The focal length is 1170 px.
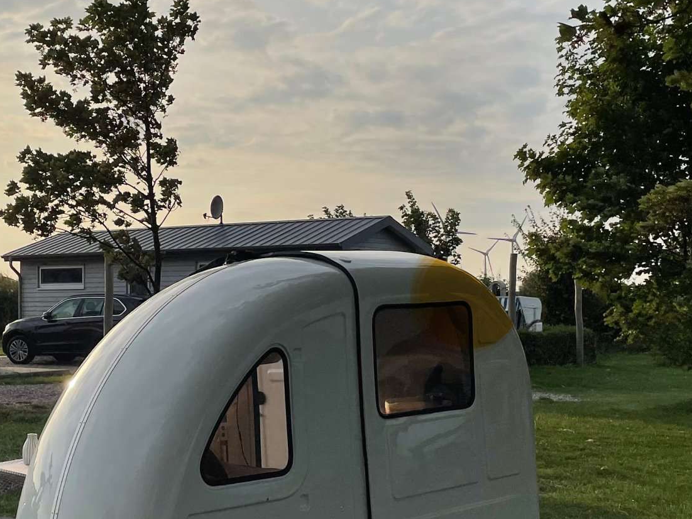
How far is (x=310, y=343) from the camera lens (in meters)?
5.46

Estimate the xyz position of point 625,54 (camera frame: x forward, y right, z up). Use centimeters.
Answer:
(1019, 229, 172)

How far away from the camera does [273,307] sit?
535 cm

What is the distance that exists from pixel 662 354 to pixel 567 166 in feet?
11.4

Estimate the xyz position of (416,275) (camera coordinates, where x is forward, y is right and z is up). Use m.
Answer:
(6.19, 0.35, -0.08)

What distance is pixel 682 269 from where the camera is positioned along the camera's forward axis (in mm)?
19144

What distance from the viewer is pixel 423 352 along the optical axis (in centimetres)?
613

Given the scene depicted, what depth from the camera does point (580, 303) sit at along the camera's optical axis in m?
32.7

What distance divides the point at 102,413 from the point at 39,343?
23.4 meters

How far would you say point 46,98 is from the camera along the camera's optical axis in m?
14.8

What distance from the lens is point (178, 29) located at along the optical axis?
15016 millimetres

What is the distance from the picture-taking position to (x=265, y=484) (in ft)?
16.9

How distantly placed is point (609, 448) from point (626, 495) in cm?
348

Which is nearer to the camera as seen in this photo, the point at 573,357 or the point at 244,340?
the point at 244,340

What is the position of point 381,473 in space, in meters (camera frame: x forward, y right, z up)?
(5.69, 0.16, -1.02)

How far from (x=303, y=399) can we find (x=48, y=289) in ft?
112

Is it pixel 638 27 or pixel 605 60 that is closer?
pixel 638 27

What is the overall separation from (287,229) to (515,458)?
29.2 metres

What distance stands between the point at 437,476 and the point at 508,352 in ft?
3.21

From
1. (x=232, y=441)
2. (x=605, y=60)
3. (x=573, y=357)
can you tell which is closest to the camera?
(x=232, y=441)

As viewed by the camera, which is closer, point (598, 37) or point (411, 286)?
point (411, 286)

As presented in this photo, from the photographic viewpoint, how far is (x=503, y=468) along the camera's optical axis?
658 cm

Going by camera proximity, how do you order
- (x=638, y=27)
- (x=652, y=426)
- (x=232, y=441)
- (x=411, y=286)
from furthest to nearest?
(x=652, y=426) > (x=638, y=27) > (x=411, y=286) > (x=232, y=441)
